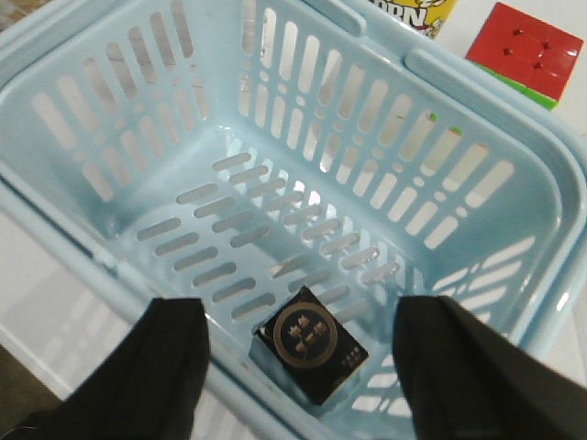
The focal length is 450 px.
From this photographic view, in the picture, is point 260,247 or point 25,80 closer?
point 25,80

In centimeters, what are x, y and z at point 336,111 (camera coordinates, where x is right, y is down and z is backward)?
(3.5, -7.5, -34.5)

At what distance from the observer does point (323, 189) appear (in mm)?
424

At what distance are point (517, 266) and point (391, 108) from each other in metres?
0.13

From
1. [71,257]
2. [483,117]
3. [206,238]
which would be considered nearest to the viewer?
[71,257]

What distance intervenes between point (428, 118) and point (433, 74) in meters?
0.04

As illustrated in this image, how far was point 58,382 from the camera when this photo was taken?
347mm

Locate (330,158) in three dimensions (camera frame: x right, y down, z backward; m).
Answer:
(0.035, -0.045, -0.397)

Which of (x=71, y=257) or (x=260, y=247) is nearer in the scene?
(x=71, y=257)

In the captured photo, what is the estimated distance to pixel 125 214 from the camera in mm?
398

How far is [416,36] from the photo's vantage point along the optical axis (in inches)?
10.74

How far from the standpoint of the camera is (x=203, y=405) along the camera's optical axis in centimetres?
34.7

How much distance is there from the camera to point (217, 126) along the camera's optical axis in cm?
44.2

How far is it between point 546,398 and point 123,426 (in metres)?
0.07

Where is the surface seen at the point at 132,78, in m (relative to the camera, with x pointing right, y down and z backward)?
(-0.111, -0.092, -0.319)

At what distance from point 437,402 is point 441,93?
23.3 cm

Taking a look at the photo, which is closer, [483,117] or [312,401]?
[483,117]

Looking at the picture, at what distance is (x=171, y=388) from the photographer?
81 millimetres

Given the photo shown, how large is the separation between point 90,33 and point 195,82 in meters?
0.12

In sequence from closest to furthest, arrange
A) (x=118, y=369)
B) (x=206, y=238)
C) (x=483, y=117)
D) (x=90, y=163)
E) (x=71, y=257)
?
(x=118, y=369)
(x=71, y=257)
(x=483, y=117)
(x=90, y=163)
(x=206, y=238)

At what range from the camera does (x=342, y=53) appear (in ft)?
0.99

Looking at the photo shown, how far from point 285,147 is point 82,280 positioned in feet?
0.84

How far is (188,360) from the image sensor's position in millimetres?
94
